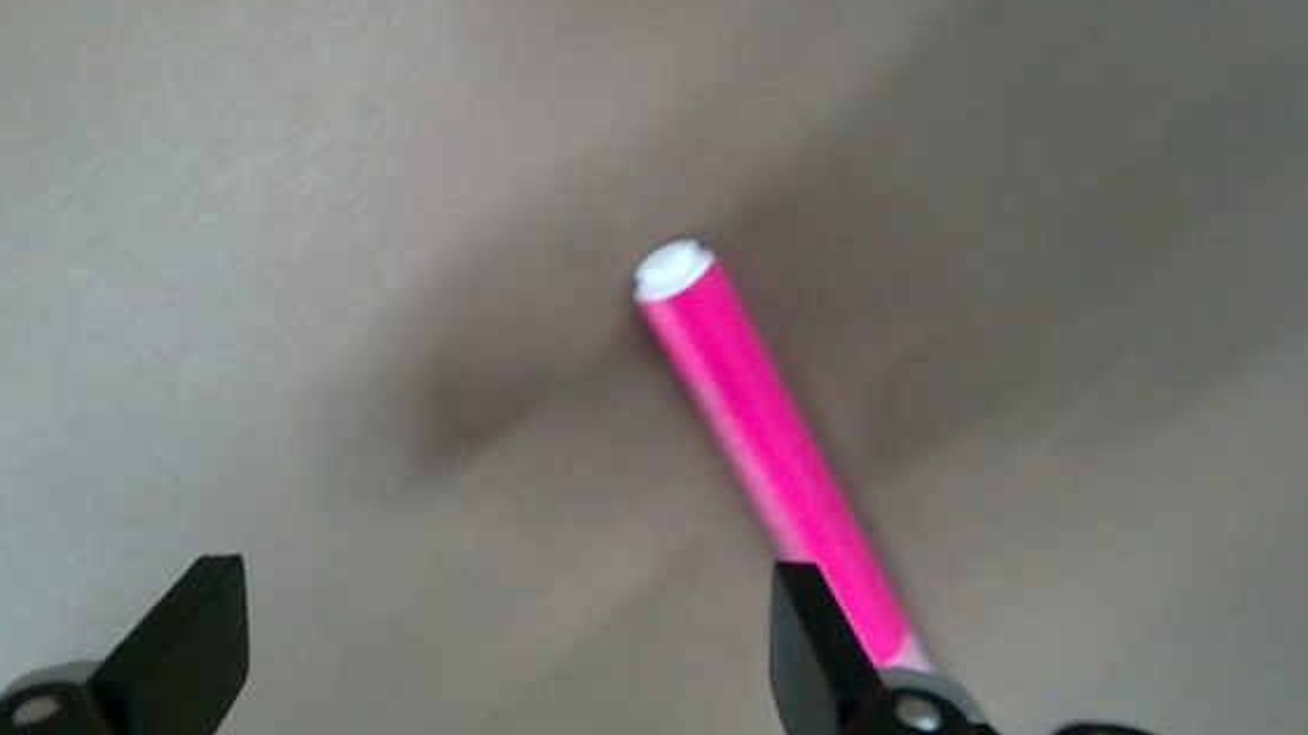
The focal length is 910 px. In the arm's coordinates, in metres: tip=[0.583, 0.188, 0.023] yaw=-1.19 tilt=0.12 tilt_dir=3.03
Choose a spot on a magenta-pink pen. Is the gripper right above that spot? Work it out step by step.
Magenta-pink pen: at (684, 296)
Spot straight below the gripper: (534, 506)
Offset right in the picture ~ 0.030 m
Offset up in the picture ~ 0.049 m
Picture right, in the arm's axes = (cos(yaw), sin(yaw)) = (cos(-1.19), sin(-1.19)) = (0.372, -0.928)
Picture up, in the arm's axes = (-sin(yaw), cos(yaw)) = (0.928, 0.372)
Move = offset right * picture right + offset up * picture up = 0.030 * (0.372, -0.928) + 0.049 * (0.928, 0.372) = (0.057, -0.010) m
Target = tip + move = (0.583, 0.188) + (0.057, -0.010) = (0.640, 0.178) m
Length of the move = sqrt(0.057**2 + (-0.010)**2) = 0.058 m
Lined up (within 0.02 m)? 0.058 >= 0.02, so no
